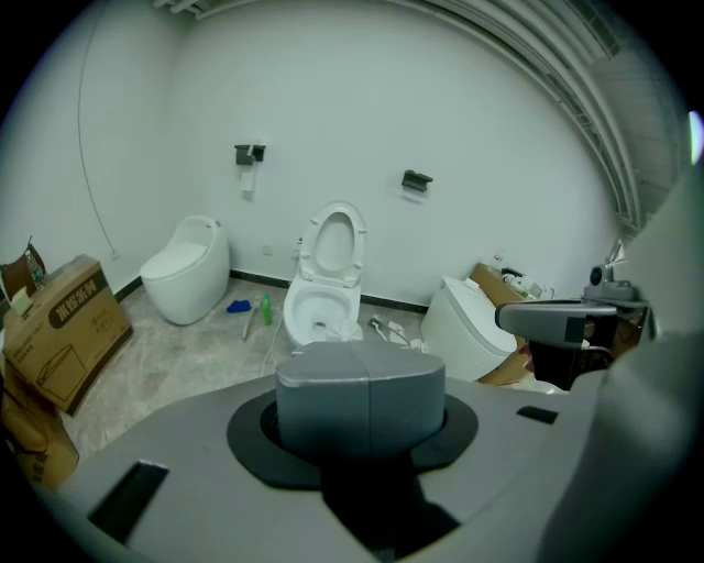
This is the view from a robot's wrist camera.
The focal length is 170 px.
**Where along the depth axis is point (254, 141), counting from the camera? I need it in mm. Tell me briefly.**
Roughly 787 millimetres from the viewpoint.

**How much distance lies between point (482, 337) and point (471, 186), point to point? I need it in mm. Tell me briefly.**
1061 millimetres

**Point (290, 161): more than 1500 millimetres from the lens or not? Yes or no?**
No

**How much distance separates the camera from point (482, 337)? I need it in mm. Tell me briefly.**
The camera is 705 millimetres from point (482, 337).

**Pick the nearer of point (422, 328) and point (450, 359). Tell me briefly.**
Looks like point (450, 359).

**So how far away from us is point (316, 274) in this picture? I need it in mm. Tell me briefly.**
Its depth is about 909 millimetres.

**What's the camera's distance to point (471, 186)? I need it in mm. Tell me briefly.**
Roughly 977 millimetres from the viewpoint.

